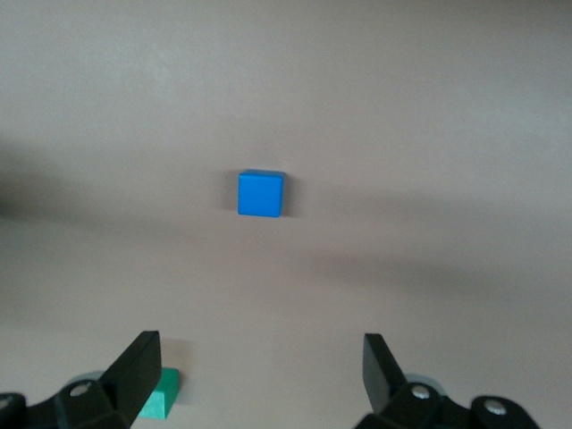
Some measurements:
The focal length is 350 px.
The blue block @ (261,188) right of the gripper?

no

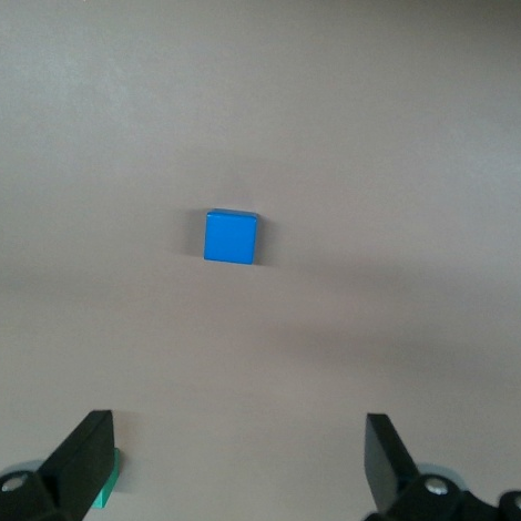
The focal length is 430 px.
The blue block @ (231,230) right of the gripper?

no

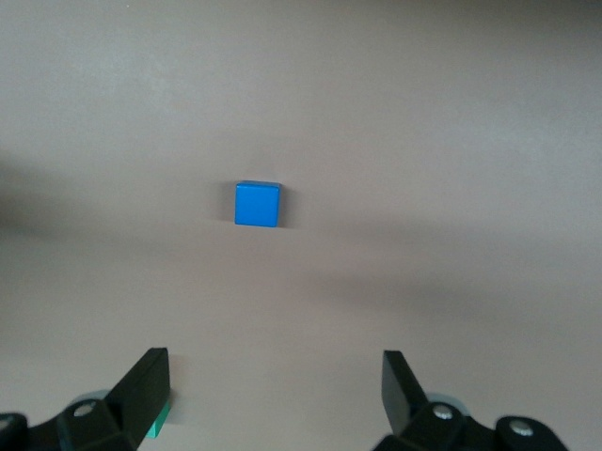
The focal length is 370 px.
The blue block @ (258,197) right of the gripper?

no

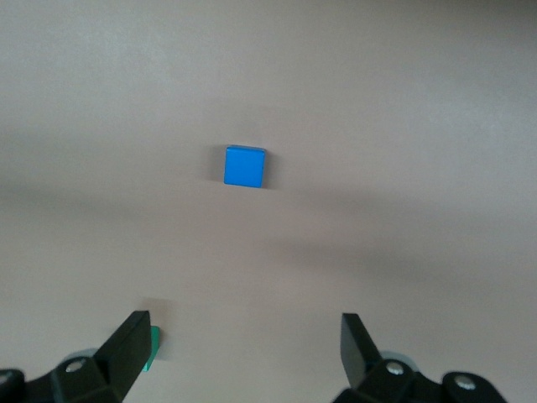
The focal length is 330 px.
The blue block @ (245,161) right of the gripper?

no

